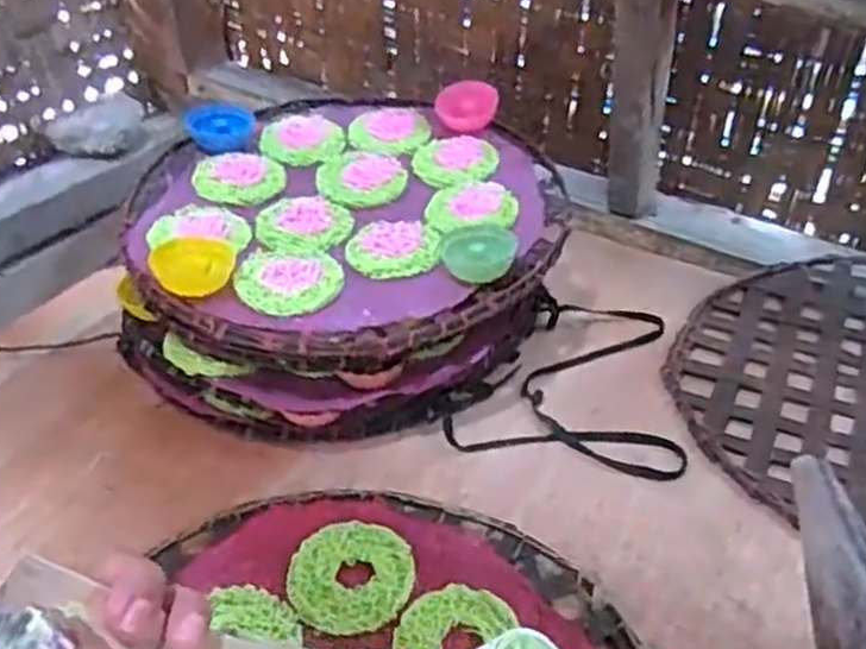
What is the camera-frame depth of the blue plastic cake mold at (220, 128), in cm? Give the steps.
Edge pixels: (184, 128), (255, 128)
Actual size parallel to the image plane ≈ 6.8 cm
Size in the image = 255 - 184 = 71 px
Focal length ≈ 870 px
Distance from the camera = focal length × actual size / size in the image = 870 × 6.8 / 71 = 83.3 cm
